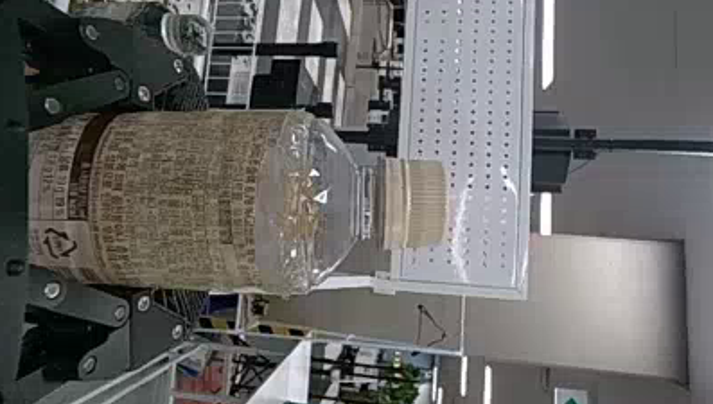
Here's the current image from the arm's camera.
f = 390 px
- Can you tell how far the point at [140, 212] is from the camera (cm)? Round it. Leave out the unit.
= 11
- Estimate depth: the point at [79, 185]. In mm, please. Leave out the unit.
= 108
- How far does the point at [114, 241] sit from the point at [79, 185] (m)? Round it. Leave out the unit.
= 0.02
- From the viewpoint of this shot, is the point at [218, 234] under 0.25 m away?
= Yes
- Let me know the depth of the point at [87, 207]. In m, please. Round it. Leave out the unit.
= 0.11
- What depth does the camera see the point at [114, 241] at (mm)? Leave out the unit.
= 109
